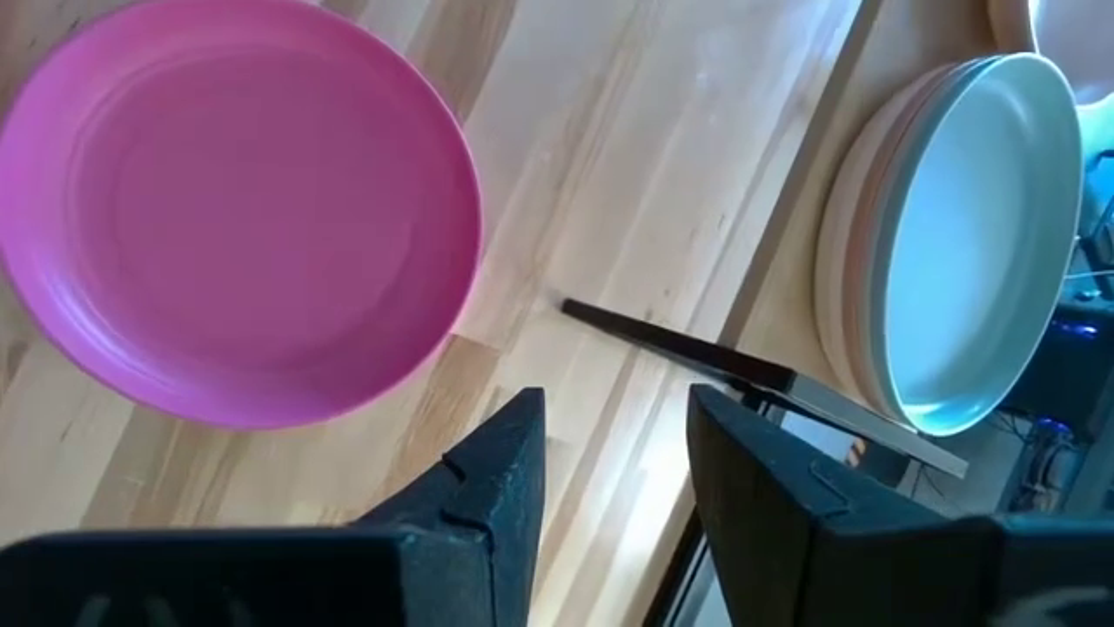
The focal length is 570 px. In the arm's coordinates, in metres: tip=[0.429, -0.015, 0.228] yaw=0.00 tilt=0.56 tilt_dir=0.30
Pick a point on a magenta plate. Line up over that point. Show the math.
Magenta plate: pixel (241, 201)
Going straight down, the gripper lands at: (368, 274)
Gap right in the image ≈ -0.057 m
Gap up in the image ≈ 0.039 m
Image right, in the arm's axes = (cos(yaw), sin(yaw)) = (cos(0.00), sin(0.00)) = (1.000, 0.000)
Image up, in the arm's axes = (-sin(yaw), cos(yaw)) = (0.000, 1.000)
Move = gap right * image right + gap up * image up = -0.057 * (1.000, 0.000) + 0.039 * (0.000, 1.000) = (-0.057, 0.039) m
Goal = tip + move = (0.429, -0.015) + (-0.057, 0.039) = (0.372, 0.024) m
Length of the move = sqrt((-0.057)^2 + 0.039^2) = 0.069 m
Lined up before moving (within 0.02 m)? 0.069 >= 0.02, so no
